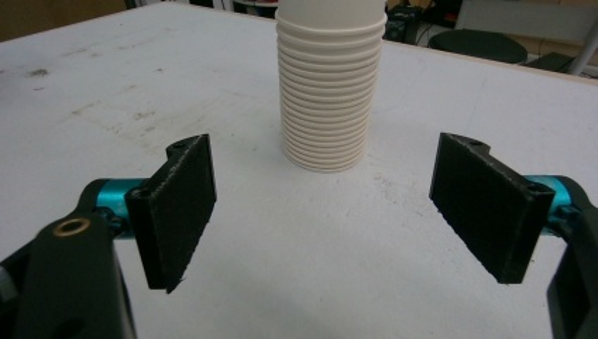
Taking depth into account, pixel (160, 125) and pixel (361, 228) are 22.0 centimetres apart.
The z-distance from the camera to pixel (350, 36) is 18.0 centimetres.
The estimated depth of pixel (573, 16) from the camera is 145.1 centimetres.
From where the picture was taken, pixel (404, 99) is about 33.3 centimetres away.
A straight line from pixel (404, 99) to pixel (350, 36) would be 17.5 centimetres long.
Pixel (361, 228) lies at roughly 20.4 centimetres from the camera.
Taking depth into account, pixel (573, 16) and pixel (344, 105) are 190.5 centimetres apart.
